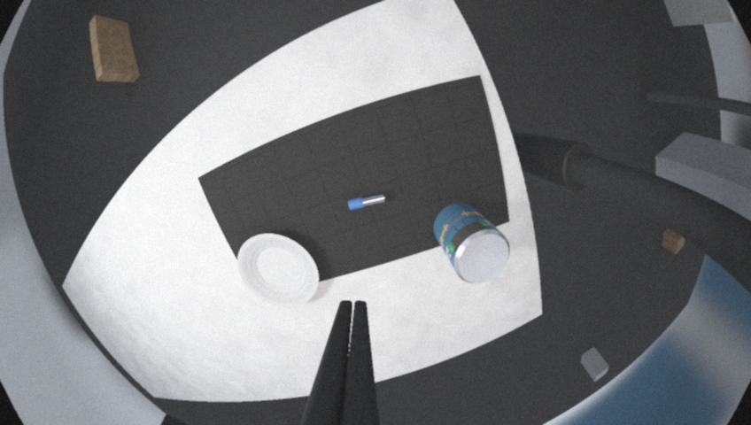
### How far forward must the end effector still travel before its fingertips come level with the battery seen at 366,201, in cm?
~23.0 centimetres

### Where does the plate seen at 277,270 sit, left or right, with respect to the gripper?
Left

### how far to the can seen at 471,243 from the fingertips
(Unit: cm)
~18.4 centimetres

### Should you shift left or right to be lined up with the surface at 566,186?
Right

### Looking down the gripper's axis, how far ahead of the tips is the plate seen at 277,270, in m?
~0.238 metres

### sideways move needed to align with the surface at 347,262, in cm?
Left by 3.0 centimetres

